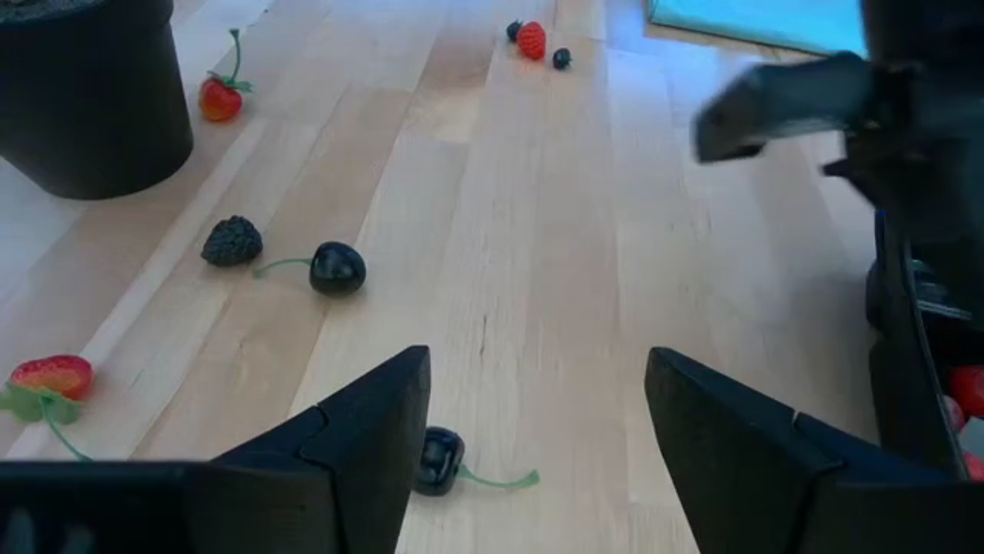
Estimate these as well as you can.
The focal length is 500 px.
Prompt: Suppose the frame were flipped horizontally; would the blackberry near (232, 242) then be leftward of the strawberry near (49, 377)?
Response: Yes

Prompt: Putting the blackberry near (232, 242) into the spot the strawberry near (49, 377) currently occupies means moving it which way in the image, left or right?
Response: Left

Prompt: Suppose a grasp at the current spot misses the dark cherry near (335, 268). Seen from the camera, which side of the empty grasp is the dark cherry near (335, 268) on, right or left?
Response: Left

Prompt: In a right-to-left scan of the image, is the dark cherry near (335, 268) met after or before the midpoint?
Response: After

